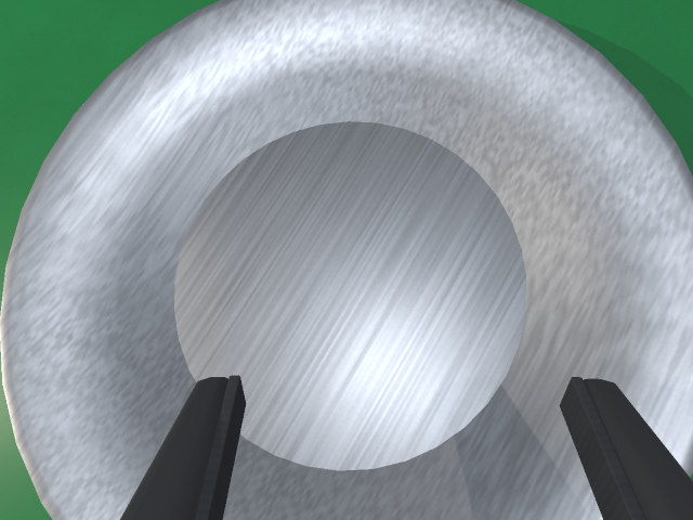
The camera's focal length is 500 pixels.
Measured against the plate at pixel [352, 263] and the spot at pixel [514, 146], the gripper tips sit closer to the plate.
Along the tool axis, the spot at pixel [460, 445] sits beyond the tool tip by 9 mm.
Only counting the approach direction, the spot at pixel [277, 378] is forward of the fingertip plane by 26 mm.
